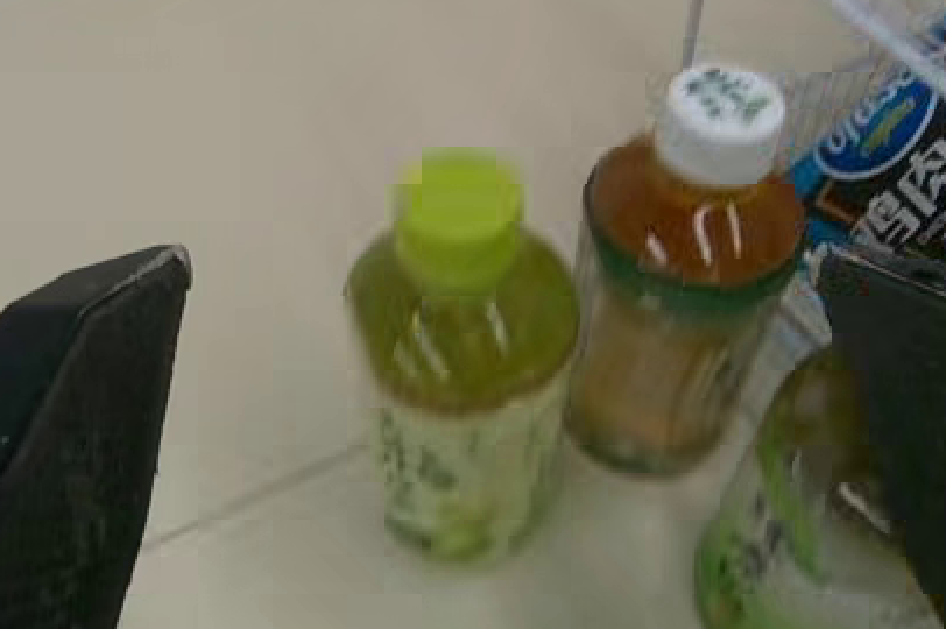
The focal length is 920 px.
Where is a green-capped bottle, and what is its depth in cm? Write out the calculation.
Position in the image: (460, 299)
Endpoints: (371, 371), (575, 334)
Apparent size = √((575 - 371)² + (371 - 334)²) = 207 px
Real size ≈ 5.2 cm
Depth = focal length · real size / apparent size = 920 · 5.2 / 207 = 23.1 cm
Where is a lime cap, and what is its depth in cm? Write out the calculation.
Position in the image: (460, 201)
Endpoints: (459, 150), (459, 292)
Apparent size = 292 - 150 = 142 px
Real size ≈ 3.3 cm
Depth = focal length · real size / apparent size = 920 · 3.3 / 142 = 21.4 cm
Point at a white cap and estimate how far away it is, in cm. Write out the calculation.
Position in the image: (718, 124)
Endpoints: (659, 114), (778, 138)
Apparent size = √((778 - 659)² + (138 - 114)²) = 121 px
Real size ≈ 2.8 cm
Depth = focal length · real size / apparent size = 920 · 2.8 / 121 = 21.3 cm
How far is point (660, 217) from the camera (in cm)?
23.8
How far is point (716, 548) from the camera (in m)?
0.27
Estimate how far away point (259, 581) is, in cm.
30.2
